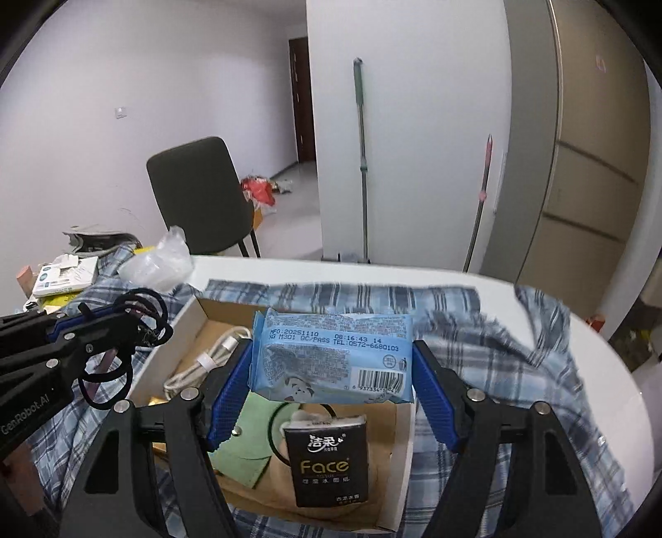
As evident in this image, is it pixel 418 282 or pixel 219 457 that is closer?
pixel 219 457

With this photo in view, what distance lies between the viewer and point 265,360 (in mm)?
102

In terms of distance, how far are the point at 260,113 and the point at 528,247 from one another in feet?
10.250

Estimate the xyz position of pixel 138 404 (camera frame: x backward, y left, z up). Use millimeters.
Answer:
(-169, 183, -123)

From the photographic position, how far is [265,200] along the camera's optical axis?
231.8 cm

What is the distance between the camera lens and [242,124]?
2.347m

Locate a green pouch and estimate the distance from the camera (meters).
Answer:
(240, 446), 0.162 meters

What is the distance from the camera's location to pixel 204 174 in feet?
2.790

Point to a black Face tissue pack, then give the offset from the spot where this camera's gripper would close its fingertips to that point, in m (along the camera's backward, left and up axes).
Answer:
[326, 459], offset (0.006, 0.003, -0.072)

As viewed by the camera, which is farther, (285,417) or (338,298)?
(338,298)

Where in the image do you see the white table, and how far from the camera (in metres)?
[413, 275], 0.359 metres

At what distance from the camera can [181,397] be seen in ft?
0.224

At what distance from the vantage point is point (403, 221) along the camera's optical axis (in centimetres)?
127.9

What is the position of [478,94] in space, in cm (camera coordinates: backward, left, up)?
(-77.5, -66.6, 81.5)

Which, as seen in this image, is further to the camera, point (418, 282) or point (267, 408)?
point (418, 282)

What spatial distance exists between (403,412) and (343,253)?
136.0 cm

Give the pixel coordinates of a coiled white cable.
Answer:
(203, 364)

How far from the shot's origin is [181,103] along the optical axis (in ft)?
4.823

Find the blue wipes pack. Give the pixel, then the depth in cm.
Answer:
(333, 358), 9.9 cm

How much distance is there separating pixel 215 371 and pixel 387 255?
1406 mm

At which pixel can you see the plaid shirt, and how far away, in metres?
[516, 372], 0.175 metres

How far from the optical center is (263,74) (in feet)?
7.862

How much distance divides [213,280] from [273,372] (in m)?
0.298
